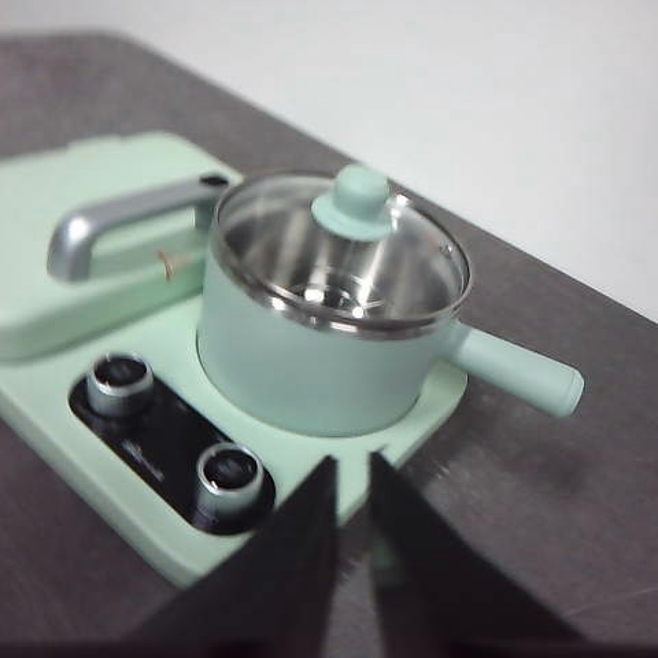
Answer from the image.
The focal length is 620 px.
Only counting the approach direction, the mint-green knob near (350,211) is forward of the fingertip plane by 0.236 metres.
